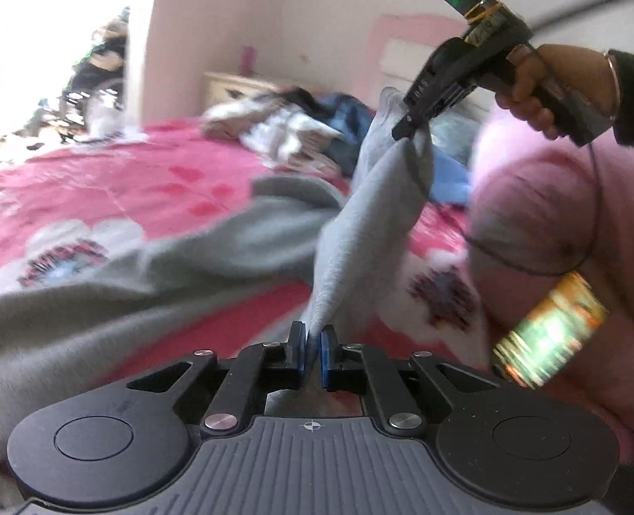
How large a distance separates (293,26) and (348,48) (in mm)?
429

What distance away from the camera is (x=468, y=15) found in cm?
16.2

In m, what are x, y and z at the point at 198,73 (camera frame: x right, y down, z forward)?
(-0.651, -1.019, 1.425)

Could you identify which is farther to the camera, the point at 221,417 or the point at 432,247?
the point at 432,247

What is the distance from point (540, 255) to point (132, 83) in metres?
1.97

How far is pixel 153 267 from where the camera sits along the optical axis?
0.26 meters

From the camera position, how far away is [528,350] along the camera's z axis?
0.28 meters

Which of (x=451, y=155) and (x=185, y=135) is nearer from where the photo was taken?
(x=185, y=135)

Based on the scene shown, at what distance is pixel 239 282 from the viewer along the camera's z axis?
317 mm

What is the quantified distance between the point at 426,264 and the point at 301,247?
7.62 inches

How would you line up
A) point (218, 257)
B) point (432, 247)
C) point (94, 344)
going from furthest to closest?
point (432, 247) → point (218, 257) → point (94, 344)

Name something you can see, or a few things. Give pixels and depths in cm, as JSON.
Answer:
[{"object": "pink bed", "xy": [103, 184], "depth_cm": 44.3}, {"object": "grey sweatshirt", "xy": [166, 275], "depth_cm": 26.9}]

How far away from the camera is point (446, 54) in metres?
0.19

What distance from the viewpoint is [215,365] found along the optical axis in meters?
0.09

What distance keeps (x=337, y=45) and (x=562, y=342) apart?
1.58 meters

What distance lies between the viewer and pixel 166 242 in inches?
11.17

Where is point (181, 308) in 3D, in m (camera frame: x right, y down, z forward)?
(-0.124, 0.047, 0.267)

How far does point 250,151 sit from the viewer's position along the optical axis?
662 millimetres
